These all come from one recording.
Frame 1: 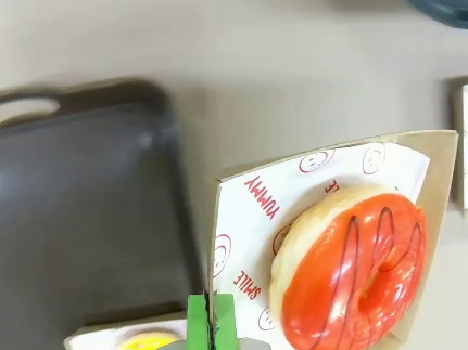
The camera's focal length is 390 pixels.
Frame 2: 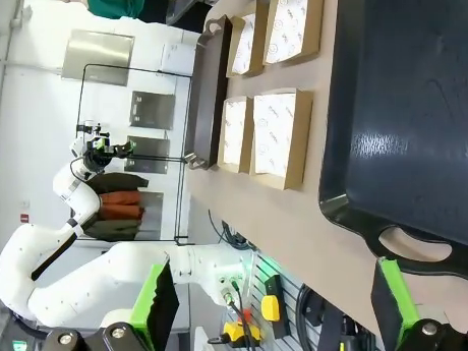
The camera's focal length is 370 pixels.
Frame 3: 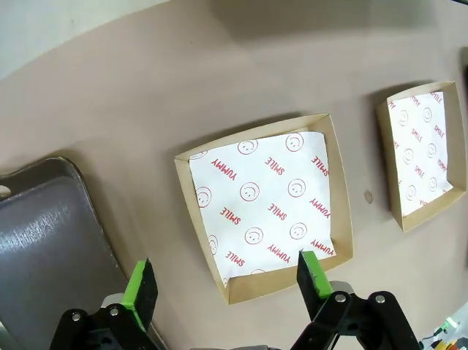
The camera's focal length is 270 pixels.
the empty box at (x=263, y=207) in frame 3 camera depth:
24.3 centimetres
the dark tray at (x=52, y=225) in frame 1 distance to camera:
34.1 centimetres
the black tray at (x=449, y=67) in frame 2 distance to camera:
27.7 centimetres
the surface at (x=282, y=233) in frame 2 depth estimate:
57.0 centimetres
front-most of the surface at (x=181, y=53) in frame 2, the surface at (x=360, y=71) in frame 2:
the surface at (x=360, y=71) in frame 2
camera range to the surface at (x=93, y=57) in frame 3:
19.9 centimetres
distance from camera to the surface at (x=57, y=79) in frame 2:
363.7 centimetres
